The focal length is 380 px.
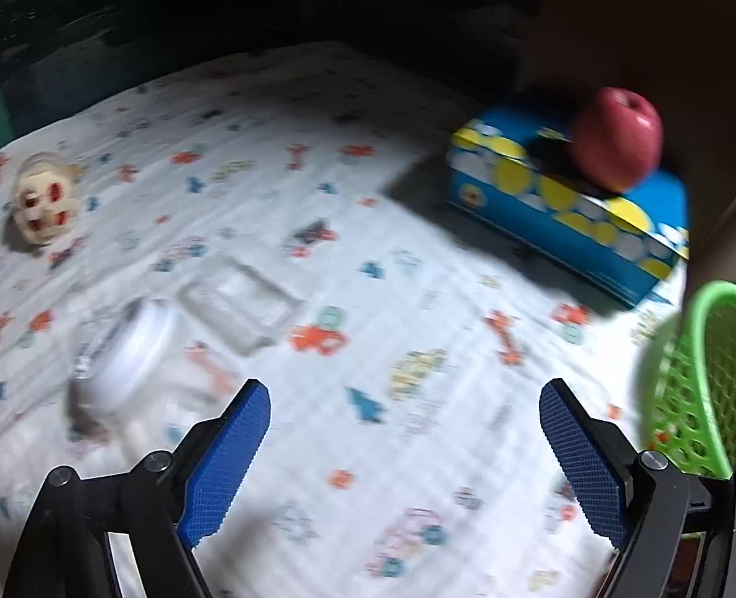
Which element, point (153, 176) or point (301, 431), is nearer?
point (301, 431)

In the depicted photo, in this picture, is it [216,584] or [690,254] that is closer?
[216,584]

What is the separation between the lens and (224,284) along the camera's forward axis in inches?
11.53

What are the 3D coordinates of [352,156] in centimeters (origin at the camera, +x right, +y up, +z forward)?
(-1.9, 15.6, 40.2)

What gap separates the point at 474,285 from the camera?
309 mm

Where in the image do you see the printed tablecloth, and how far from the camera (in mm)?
(403,293), 300 mm

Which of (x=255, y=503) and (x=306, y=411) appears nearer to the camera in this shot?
(x=255, y=503)

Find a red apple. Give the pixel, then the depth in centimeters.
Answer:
(620,147), 22.2 centimeters

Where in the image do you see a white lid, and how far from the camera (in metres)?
(123, 355), 0.176 metres

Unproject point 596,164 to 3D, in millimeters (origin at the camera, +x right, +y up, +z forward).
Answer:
(175, 104, 245)

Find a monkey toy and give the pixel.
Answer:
(43,199)

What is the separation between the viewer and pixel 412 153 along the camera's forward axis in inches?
16.35

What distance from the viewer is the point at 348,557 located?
186 mm

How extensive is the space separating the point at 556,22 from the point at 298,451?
1.555 feet

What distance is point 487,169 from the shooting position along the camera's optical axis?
29.9 cm

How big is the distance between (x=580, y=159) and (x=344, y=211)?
21.4 cm

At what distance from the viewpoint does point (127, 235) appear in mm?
313

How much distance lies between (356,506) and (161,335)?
0.490ft

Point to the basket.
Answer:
[726, 399]

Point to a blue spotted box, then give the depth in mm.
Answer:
(564, 212), 276 mm

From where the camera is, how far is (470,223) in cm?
35.3

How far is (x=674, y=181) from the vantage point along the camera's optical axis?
0.290 m

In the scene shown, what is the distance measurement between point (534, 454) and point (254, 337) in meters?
0.211
